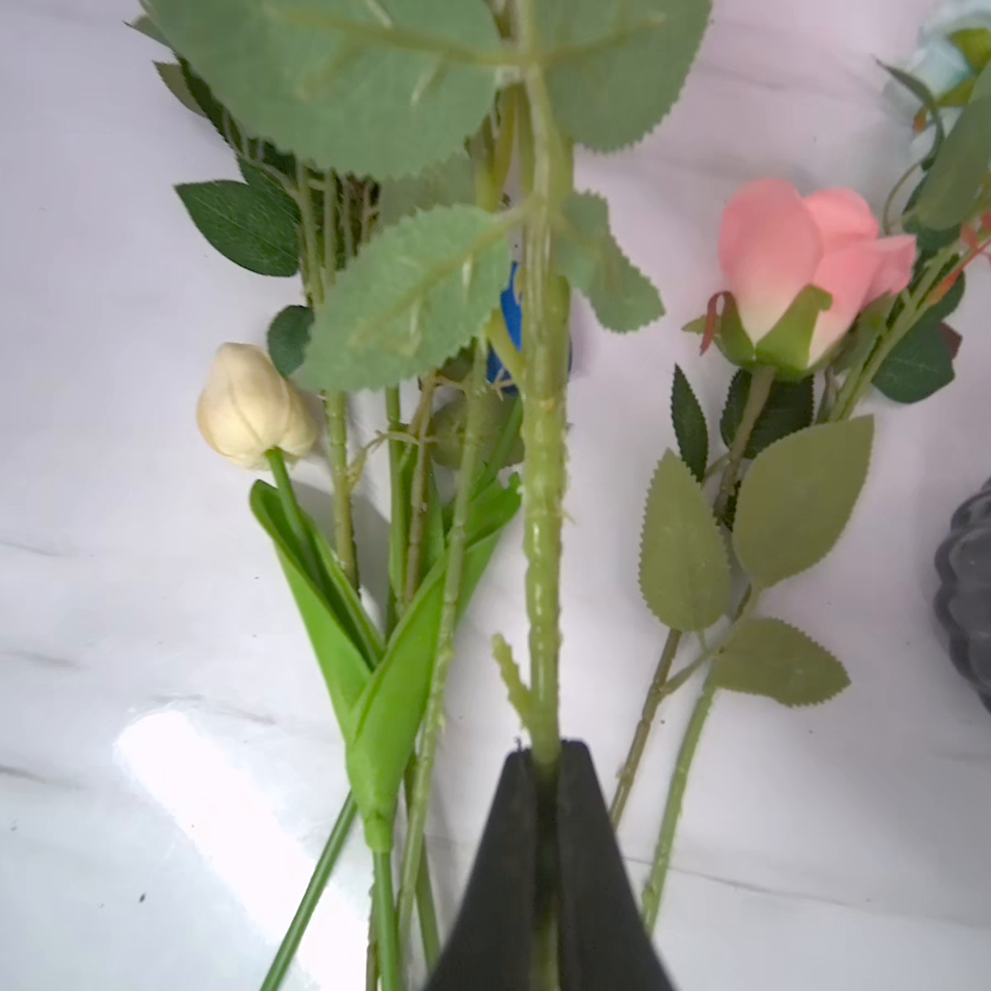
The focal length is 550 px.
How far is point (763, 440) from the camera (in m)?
0.195
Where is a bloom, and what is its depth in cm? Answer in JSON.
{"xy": [254, 414], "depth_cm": 18.6}
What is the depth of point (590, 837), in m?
0.075
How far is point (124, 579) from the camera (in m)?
0.203
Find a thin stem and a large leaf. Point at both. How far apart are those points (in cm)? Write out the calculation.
Thin stem: at (315, 893), depth ≈ 18.2 cm
Large leaf: at (805, 476), depth ≈ 18.1 cm
Gap in the image plane ≈ 20.5 cm
Depth gap = 18.2 - 18.1 = 0.1 cm
Distance = sqrt(gap in the image plane^2 + depth gap^2) = sqrt(20.5^2 + 0.1^2) = 20.5 cm
